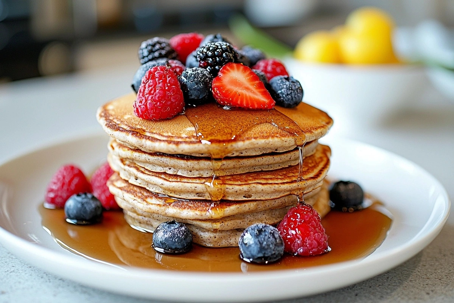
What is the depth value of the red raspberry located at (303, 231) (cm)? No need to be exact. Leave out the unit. 31
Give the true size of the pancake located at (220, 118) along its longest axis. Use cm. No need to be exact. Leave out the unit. 10
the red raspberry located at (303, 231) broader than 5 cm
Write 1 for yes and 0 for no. 0
